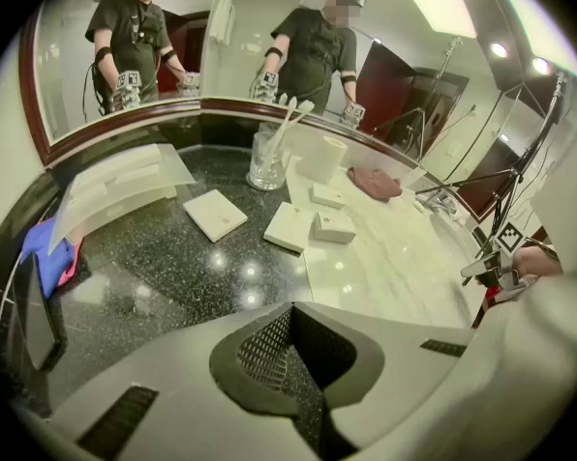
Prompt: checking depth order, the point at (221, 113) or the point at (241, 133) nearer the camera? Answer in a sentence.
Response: Measured from the camera, the closer of the point at (221, 113) and the point at (241, 133) is the point at (221, 113).

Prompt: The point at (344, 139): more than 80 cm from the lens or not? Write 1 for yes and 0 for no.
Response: 0

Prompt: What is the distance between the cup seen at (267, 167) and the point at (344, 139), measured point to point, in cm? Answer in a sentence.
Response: Measured in 3D, the distance from the cup seen at (267, 167) to the point at (344, 139) is 30.2 cm.

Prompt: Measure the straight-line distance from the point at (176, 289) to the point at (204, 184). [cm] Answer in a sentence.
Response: The point at (176, 289) and the point at (204, 184) are 20.1 cm apart.

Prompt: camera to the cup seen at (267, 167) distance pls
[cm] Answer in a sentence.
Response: The z-distance from the camera to the cup seen at (267, 167) is 25.3 cm.

